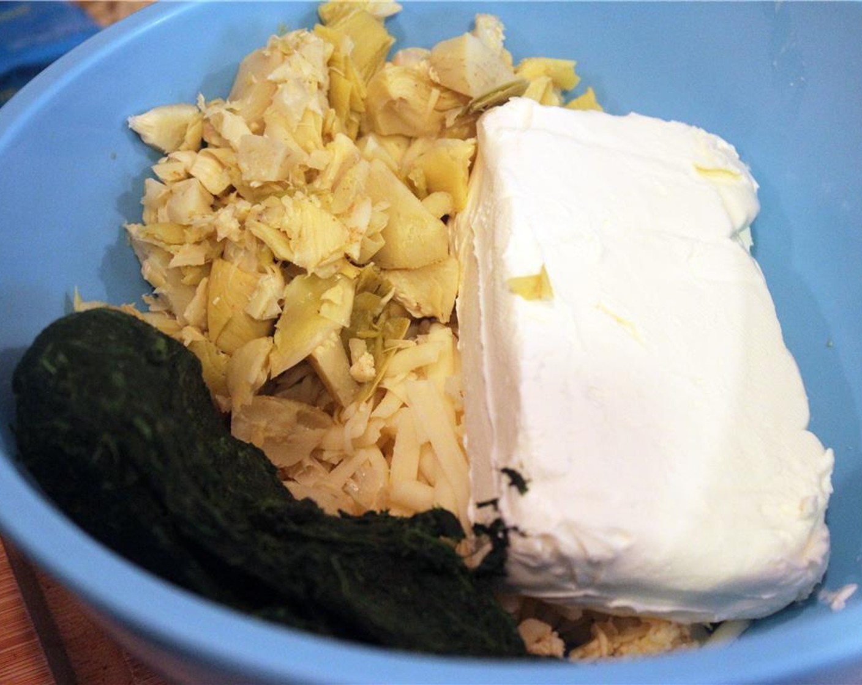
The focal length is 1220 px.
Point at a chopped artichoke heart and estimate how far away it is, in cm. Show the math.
Pixel: (405, 224)
Opposite edges: (373, 160), (426, 265)
Span in pixels = √((426 − 373)² + (265 − 160)²) = 118 px
Actual span ≈ 2.6 cm
Depth = focal length × actual span / span in pixels = 1220 × 2.6 / 118 = 26.9 cm
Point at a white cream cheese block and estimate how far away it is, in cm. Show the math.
Pixel: (630, 370)
Opposite edges: (553, 107), (708, 621)
Span in pixels = √((708 − 553)² + (621 − 107)²) = 537 px
Actual span ≈ 10.4 cm
Depth = focal length × actual span / span in pixels = 1220 × 10.4 / 537 = 23.6 cm
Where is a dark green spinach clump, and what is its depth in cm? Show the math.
Pixel: (230, 499)
Opposite edges: (16, 371), (520, 654)
Span in pixels = √((520 − 16)² + (654 − 371)²) = 578 px
Actual span ≈ 10.0 cm
Depth = focal length × actual span / span in pixels = 1220 × 10.0 / 578 = 21.1 cm
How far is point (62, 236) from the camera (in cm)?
26.1
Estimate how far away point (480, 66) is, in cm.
29.0
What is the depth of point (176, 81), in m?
0.290
